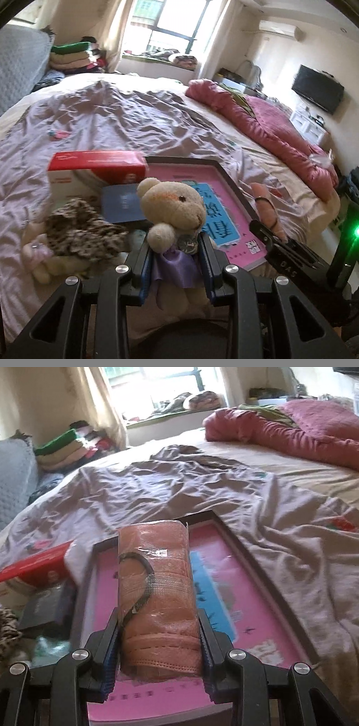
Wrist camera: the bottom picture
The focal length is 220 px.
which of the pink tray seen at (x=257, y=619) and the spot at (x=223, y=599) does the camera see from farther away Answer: The spot at (x=223, y=599), I'd say.
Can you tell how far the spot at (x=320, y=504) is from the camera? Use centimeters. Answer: Approximately 35.4 centimeters.
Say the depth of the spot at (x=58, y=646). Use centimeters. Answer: 19.0 centimeters or so.
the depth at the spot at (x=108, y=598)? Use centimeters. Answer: Somewhere near 28.4 centimeters.
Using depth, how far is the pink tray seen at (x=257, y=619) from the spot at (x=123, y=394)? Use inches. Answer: My estimate is 147.4 inches.
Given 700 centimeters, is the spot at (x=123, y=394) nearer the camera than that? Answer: Yes
